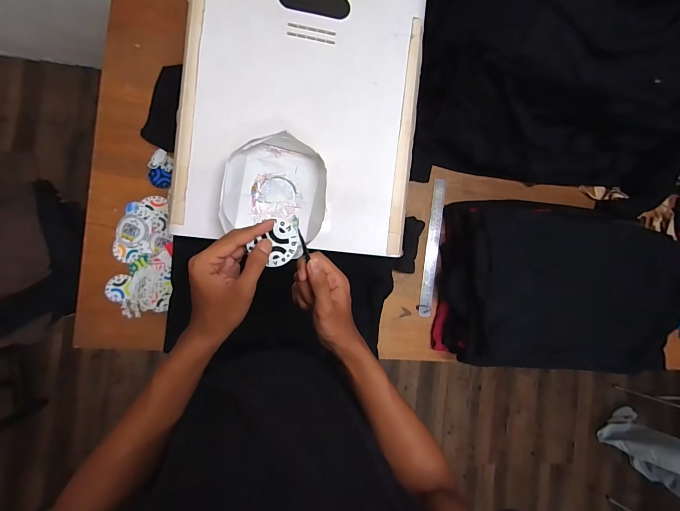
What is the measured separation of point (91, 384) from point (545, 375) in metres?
2.177

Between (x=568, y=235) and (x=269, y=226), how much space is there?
0.665 meters

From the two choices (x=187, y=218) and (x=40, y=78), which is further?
(x=40, y=78)

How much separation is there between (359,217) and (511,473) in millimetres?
1835

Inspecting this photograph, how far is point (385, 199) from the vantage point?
1.936 ft

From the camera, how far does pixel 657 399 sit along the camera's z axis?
173.3cm

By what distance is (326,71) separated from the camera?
0.570m

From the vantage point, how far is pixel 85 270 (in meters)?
0.650

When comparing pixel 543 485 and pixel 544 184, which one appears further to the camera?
pixel 543 485

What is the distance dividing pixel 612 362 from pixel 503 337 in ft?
1.215

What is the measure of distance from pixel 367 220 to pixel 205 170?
285 millimetres

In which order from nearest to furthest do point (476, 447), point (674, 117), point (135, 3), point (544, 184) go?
1. point (674, 117)
2. point (135, 3)
3. point (544, 184)
4. point (476, 447)

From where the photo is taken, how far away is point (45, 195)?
2.767 ft

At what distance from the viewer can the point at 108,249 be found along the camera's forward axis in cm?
66.5

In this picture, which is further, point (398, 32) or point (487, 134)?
point (487, 134)

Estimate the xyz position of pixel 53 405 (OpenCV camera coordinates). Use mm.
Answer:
(-1180, 616, 1348)

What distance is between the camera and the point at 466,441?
5.417 feet

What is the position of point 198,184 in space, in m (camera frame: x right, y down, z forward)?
(-0.231, -0.116, 0.535)

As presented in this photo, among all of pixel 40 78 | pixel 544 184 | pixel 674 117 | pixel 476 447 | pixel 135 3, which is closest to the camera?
pixel 674 117

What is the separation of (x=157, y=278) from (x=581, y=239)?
904 millimetres

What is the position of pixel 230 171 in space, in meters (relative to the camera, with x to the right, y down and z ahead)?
(-0.168, -0.129, 0.502)

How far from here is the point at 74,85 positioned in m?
1.394

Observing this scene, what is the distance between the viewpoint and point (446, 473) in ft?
1.376
